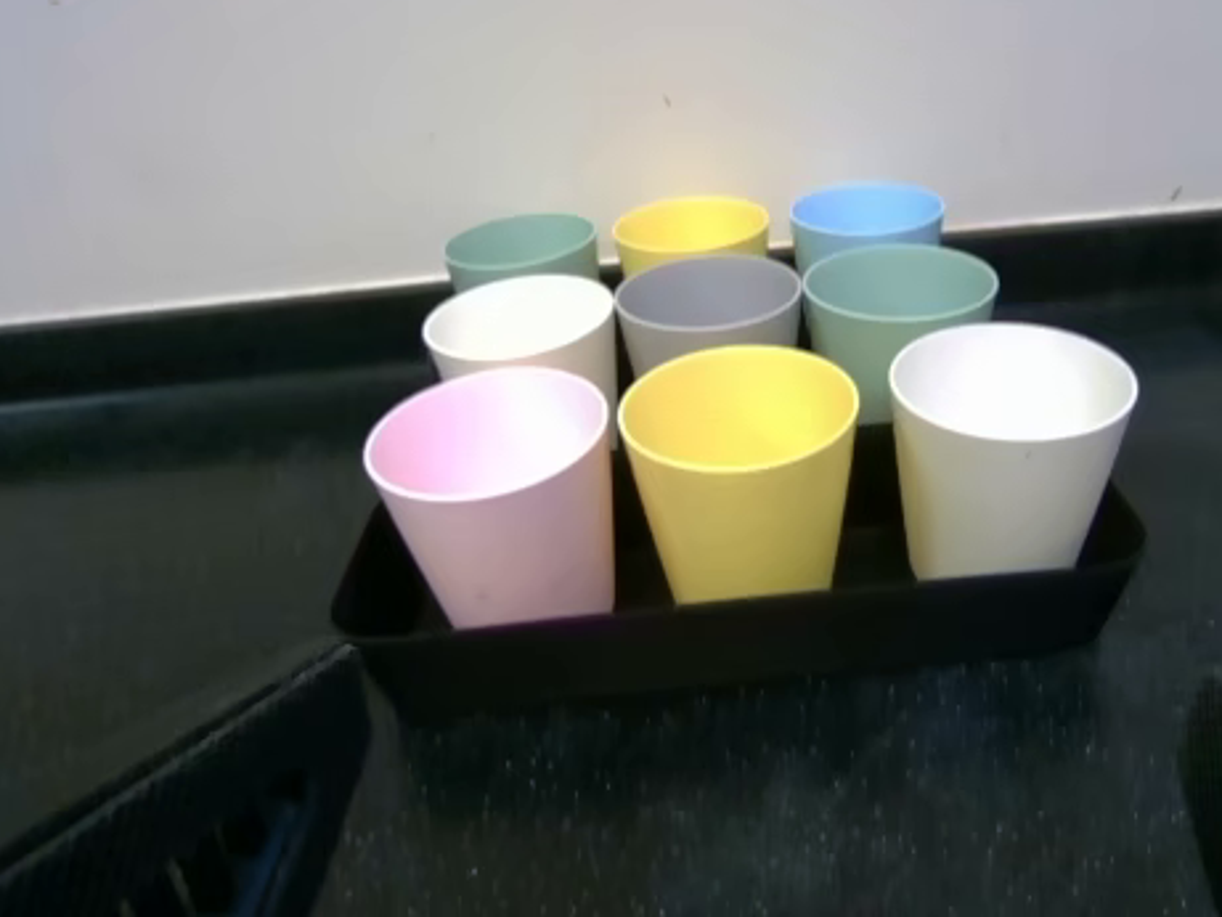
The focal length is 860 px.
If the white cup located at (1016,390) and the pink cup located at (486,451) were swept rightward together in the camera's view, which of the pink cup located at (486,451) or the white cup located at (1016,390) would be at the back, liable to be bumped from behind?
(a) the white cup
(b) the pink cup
(b) the pink cup
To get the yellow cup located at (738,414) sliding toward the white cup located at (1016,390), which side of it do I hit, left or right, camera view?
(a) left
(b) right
(a) left
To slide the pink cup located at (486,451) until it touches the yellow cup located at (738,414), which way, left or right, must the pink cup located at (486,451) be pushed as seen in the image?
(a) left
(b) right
(b) right
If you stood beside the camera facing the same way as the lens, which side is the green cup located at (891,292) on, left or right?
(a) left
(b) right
(b) right
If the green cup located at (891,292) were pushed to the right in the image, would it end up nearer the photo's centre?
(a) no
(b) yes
(a) no
